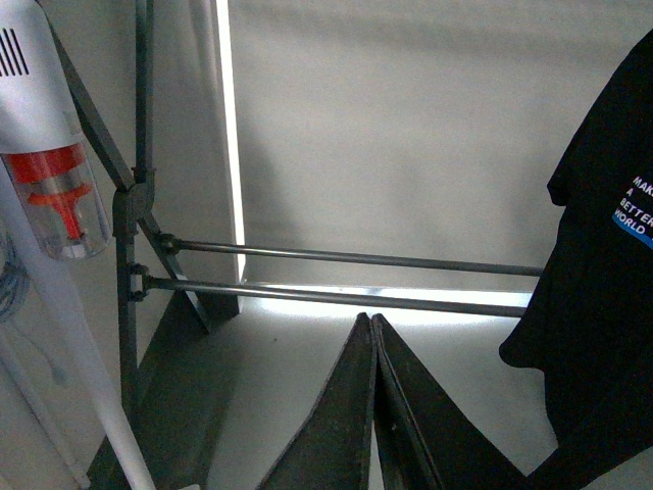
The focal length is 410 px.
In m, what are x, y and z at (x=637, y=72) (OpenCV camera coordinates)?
(0.475, -0.272, 0.617)

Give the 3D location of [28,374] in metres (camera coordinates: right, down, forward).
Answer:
(-0.569, 0.235, 0.769)

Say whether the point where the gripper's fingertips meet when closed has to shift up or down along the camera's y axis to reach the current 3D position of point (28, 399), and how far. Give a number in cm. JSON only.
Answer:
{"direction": "down", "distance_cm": 27.1}

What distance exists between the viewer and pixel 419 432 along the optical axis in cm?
6.5

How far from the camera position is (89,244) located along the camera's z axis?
2.004 feet

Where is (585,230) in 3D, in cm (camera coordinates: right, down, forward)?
(45.8, -3.6, 71.4)

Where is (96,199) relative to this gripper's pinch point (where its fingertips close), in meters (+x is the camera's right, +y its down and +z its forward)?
(-0.348, -0.094, 0.493)

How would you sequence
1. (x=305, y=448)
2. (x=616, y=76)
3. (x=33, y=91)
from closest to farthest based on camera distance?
(x=305, y=448)
(x=33, y=91)
(x=616, y=76)

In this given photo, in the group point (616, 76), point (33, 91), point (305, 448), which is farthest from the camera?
point (616, 76)

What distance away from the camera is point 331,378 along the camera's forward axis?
0.07 meters

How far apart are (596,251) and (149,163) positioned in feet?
3.14

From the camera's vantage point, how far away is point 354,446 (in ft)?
0.20

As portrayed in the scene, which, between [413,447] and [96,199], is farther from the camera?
[96,199]

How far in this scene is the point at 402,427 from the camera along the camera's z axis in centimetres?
7.0

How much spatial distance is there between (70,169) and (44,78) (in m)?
0.12

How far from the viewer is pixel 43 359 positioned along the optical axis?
29.95 inches

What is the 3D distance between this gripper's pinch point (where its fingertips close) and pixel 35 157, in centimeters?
57.4

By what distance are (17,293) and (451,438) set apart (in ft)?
2.40

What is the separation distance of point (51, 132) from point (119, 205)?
1.303 feet

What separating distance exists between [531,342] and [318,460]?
3.014 ft

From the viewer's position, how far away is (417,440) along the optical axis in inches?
2.52

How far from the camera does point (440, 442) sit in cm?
6.3

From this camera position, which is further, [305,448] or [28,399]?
[28,399]

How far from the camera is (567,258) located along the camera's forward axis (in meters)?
0.75

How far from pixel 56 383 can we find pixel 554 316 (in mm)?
972

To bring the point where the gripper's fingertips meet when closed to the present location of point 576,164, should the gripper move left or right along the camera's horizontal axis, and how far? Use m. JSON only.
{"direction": "right", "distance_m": 0.435}

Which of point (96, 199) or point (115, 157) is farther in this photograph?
point (115, 157)
